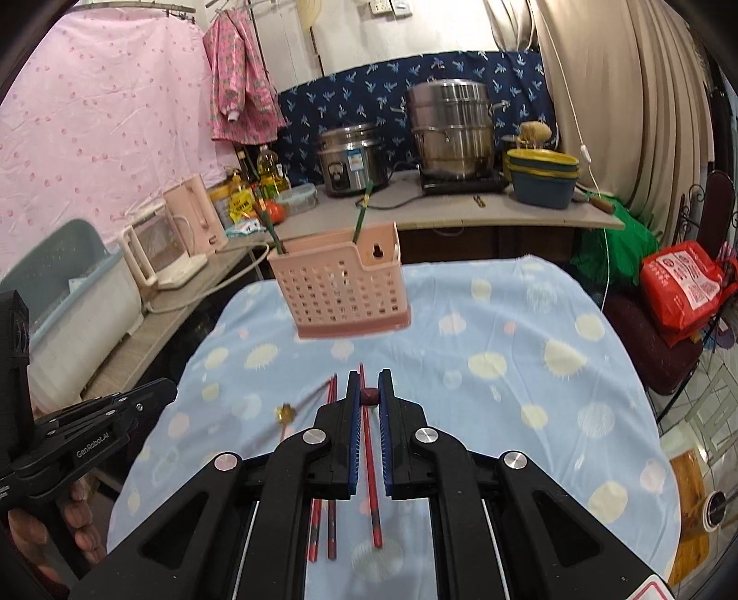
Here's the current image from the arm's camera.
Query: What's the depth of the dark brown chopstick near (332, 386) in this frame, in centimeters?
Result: Approx. 36.7 cm.
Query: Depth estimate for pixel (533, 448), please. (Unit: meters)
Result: Approx. 0.232 m.
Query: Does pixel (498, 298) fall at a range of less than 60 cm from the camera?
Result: Yes.
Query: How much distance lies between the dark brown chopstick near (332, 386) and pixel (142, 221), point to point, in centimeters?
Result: Approx. 64.0 cm.
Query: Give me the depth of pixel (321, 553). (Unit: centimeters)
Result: Approx. 19.6 cm.
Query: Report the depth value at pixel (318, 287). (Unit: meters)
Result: Approx. 0.405 m.
